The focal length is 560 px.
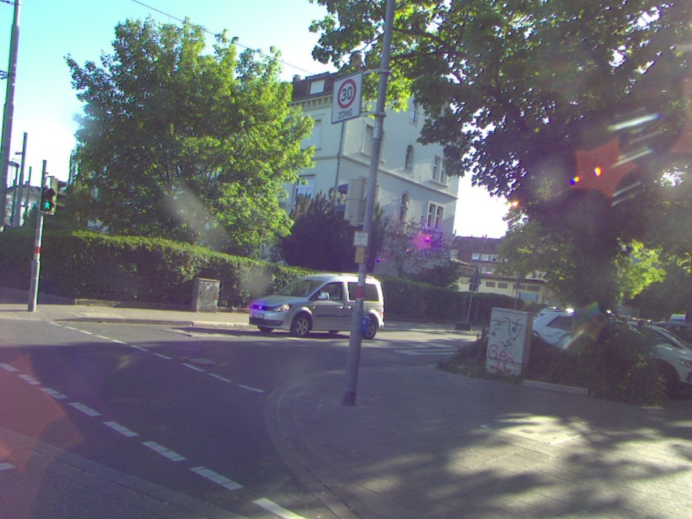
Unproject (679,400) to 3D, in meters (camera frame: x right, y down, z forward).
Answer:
(7.26, 2.98, 12.43)

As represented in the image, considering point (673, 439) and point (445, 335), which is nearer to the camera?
point (673, 439)

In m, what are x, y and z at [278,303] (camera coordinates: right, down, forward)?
(-1.83, 1.16, 14.95)

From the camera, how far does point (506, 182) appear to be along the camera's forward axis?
10.5 metres

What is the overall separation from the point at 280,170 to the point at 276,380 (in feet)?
48.1

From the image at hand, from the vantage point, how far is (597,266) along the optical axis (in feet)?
36.2

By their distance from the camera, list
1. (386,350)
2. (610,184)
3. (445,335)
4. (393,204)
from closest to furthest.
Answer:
(610,184) < (386,350) < (445,335) < (393,204)

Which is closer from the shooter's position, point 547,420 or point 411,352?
point 547,420

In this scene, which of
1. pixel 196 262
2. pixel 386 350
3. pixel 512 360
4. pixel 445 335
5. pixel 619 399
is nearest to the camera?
pixel 619 399

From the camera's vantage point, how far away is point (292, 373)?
9.48 meters

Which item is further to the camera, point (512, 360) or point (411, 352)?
point (411, 352)

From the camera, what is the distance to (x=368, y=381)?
9.72 metres

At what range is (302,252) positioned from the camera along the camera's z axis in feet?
103

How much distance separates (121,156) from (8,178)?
3631mm

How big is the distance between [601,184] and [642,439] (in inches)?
159

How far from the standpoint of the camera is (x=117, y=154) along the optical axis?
64.7 ft

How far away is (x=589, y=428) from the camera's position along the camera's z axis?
25.0 ft

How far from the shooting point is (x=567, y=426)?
24.5 ft

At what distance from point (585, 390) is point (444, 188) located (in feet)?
115

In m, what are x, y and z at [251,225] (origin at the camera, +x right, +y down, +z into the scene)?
(-3.39, -1.18, 20.05)

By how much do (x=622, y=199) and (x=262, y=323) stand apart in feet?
30.2

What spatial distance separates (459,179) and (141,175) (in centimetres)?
1314

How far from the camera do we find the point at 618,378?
10.8 meters
